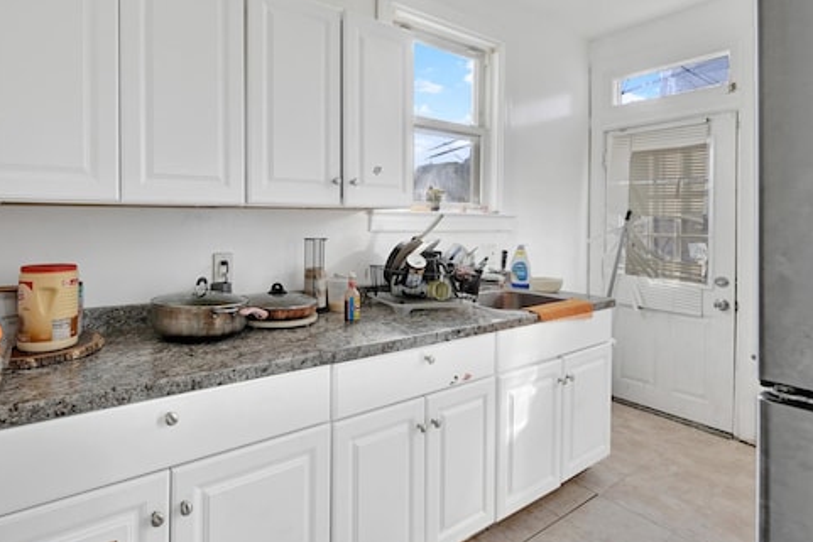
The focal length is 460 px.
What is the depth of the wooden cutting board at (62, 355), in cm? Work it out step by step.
Edges: (8, 362), (104, 341)
Real span ≈ 26.6 cm
Apparent span = sqrt((104 - 8)^2 + (362 - 341)^2) = 98 px
Depth = focal length * real span / apparent span = 460 * 26.6 / 98 = 124.9 cm
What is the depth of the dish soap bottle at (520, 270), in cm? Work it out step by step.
Edges: (520, 245), (519, 289)
Real span ≈ 24.7 cm
Apparent span = sqrt((520 - 519)^2 + (289 - 245)^2) = 44 px
Depth = focal length * real span / apparent span = 460 * 24.7 / 44 = 258.2 cm
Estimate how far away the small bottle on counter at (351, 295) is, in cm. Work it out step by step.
Edges: (352, 274), (352, 323)
Real span ≈ 18.7 cm
Apparent span = 323 - 274 = 49 px
Depth = focal length * real span / apparent span = 460 * 18.7 / 49 = 175.6 cm
